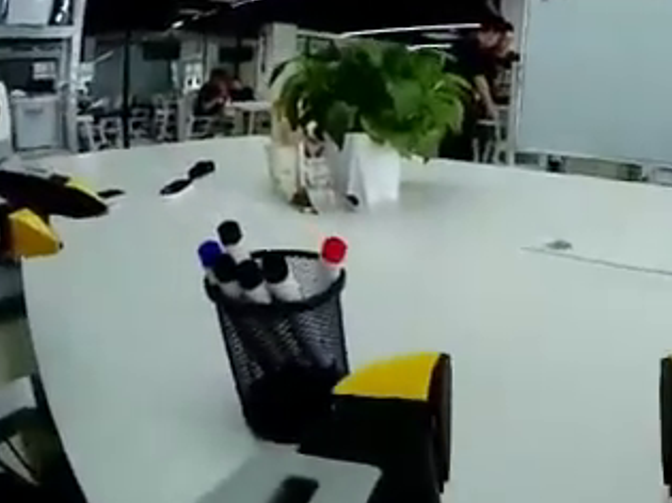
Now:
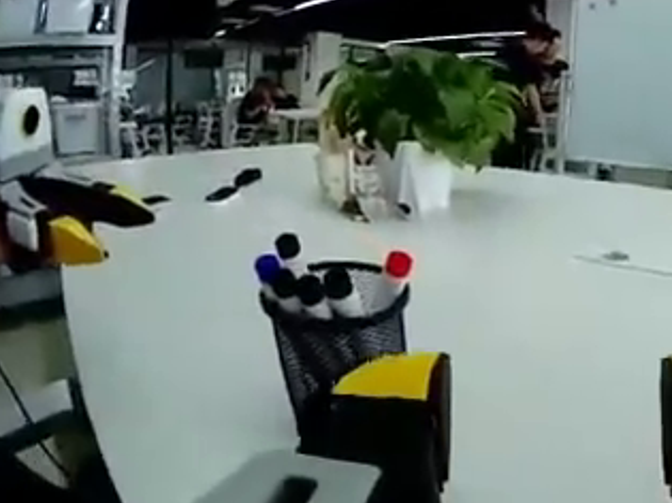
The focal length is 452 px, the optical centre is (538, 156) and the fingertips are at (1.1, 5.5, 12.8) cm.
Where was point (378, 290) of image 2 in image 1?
[316, 276]
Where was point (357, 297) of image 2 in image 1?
[293, 281]
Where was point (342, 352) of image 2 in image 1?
[282, 336]
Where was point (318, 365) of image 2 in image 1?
[260, 349]
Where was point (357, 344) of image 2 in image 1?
[295, 328]
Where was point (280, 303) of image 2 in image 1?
[222, 288]
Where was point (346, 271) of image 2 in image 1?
[284, 257]
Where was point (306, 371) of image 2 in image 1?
[251, 359]
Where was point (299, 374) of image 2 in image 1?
[246, 362]
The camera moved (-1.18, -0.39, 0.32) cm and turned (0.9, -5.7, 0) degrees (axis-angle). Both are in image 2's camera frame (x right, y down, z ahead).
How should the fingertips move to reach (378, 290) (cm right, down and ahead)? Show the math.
Match in image 1: (316, 276)
Lens distortion: too large to triangulate
Depth by eye ≈ 22.9 cm
Right of the camera ≈ -8.8 cm
Down from the camera ≈ 7.4 cm
From the fingertips = (right, down, depth) − fingertips = (-8.8, 7.4, 22.9) − (1.1, 5.5, 12.8) = (-9.9, 1.9, 10.1) cm
Between the fingers? no
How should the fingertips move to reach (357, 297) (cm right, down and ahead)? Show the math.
Match in image 1: (293, 281)
Lens distortion: too large to triangulate
Depth by eye ≈ 19.7 cm
Right of the camera ≈ -8.7 cm
Down from the camera ≈ 6.8 cm
From the fingertips = (right, down, depth) − fingertips = (-8.7, 6.8, 19.7) − (1.1, 5.5, 12.8) = (-9.8, 1.3, 6.9) cm
Between the fingers? no
